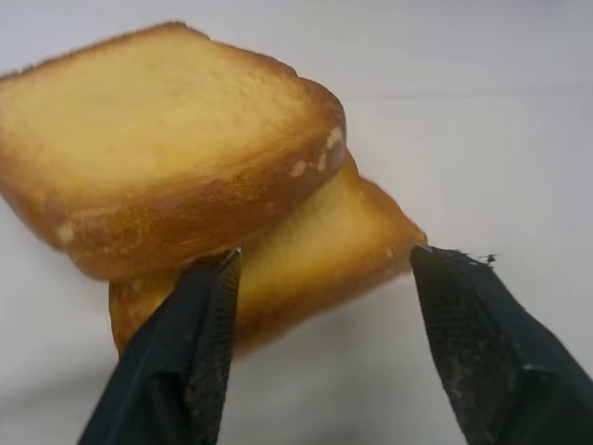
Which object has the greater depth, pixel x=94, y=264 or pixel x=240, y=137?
Pixel x=240, y=137.
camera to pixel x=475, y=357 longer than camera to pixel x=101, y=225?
No.
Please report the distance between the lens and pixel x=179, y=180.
10.4 cm.
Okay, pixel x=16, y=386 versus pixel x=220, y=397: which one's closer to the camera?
Pixel x=220, y=397.
